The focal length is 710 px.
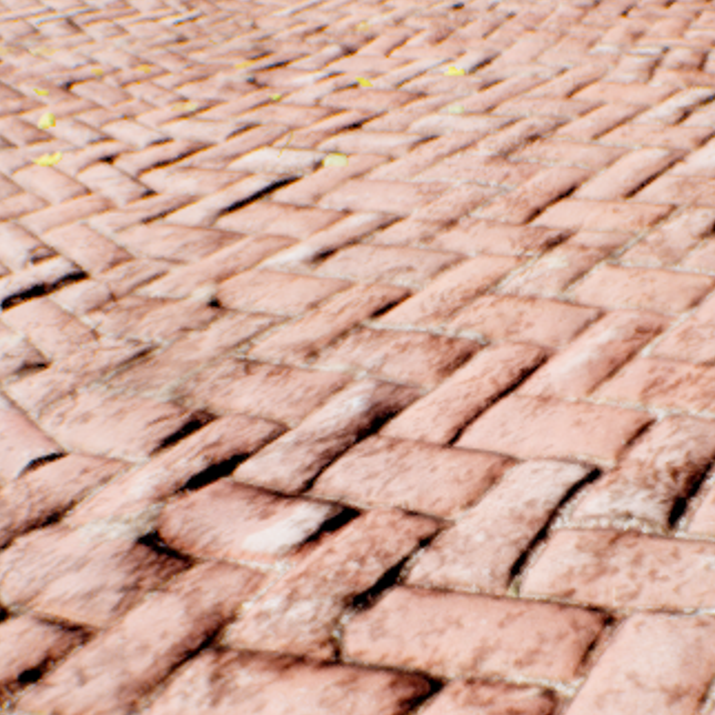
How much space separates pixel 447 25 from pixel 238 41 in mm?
1022

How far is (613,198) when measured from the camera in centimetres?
225

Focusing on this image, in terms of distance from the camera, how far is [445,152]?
2671mm

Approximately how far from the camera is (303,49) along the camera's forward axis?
147 inches

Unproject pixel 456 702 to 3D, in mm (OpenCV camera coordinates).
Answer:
(157, 557, 1065)

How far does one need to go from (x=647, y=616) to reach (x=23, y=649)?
110cm

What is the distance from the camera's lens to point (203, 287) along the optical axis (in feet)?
7.17

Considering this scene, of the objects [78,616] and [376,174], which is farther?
[376,174]

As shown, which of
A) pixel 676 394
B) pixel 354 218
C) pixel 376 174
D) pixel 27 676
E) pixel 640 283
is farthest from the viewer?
pixel 376 174

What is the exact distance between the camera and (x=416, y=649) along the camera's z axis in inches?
45.5

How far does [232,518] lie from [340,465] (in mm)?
246

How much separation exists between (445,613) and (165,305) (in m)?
1.29

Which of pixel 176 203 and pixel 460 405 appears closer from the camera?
pixel 460 405

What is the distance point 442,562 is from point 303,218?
4.69ft

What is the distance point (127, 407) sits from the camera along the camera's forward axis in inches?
71.3

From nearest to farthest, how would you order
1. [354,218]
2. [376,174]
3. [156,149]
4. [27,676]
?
[27,676] < [354,218] < [376,174] < [156,149]

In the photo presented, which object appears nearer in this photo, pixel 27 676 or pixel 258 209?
pixel 27 676

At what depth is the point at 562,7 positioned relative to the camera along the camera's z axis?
3.83m

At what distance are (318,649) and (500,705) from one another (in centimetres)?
33

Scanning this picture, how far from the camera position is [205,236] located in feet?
7.94

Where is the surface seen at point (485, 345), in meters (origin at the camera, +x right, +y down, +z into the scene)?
(0.33, -0.02, 1.78)

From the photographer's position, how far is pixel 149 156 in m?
2.95

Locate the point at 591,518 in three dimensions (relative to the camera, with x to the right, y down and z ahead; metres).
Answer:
(0.46, 0.31, 1.30)
